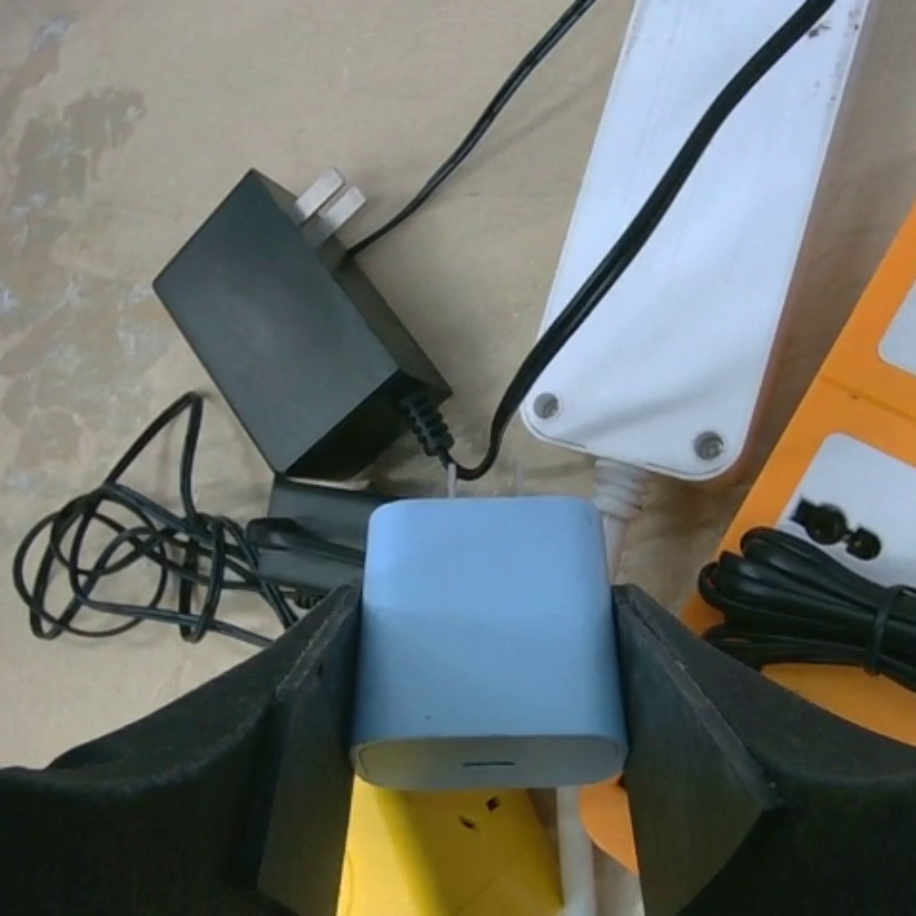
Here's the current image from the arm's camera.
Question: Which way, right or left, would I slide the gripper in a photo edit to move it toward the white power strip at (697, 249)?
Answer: Right

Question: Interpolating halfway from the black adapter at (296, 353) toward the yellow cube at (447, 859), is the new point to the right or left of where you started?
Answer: Right

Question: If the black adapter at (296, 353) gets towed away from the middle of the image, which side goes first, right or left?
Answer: Left

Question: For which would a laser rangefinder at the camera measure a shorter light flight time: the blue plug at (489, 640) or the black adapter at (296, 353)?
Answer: The blue plug

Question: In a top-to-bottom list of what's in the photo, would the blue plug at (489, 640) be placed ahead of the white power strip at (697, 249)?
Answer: No

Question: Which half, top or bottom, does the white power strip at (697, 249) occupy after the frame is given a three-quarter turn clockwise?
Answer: Top

